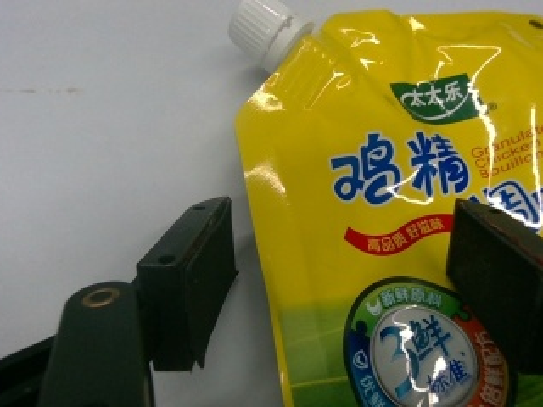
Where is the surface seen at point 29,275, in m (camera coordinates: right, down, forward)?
(-0.067, 0.020, 0.110)

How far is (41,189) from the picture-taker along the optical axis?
12.2 centimetres

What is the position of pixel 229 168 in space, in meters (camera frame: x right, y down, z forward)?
(-0.014, -0.012, 0.125)

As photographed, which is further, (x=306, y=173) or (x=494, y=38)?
(x=494, y=38)

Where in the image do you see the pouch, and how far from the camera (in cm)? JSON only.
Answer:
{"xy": [421, 160], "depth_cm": 11.5}

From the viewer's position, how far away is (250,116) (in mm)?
113

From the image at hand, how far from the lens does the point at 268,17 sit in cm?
12.0

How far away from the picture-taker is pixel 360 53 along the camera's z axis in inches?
5.16

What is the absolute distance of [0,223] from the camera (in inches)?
4.60

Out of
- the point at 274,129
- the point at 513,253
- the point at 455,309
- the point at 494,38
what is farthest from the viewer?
the point at 494,38

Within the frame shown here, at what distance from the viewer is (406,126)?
11.9 cm

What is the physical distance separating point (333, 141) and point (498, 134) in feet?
0.198

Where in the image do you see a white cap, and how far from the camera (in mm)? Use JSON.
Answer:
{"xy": [265, 26], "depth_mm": 120}

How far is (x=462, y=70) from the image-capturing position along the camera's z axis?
5.30 inches

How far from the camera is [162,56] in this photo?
147 millimetres

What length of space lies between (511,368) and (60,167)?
13.6 centimetres

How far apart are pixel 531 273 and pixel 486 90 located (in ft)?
0.307

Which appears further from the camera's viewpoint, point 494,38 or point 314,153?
point 494,38

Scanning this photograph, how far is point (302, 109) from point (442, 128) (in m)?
0.049
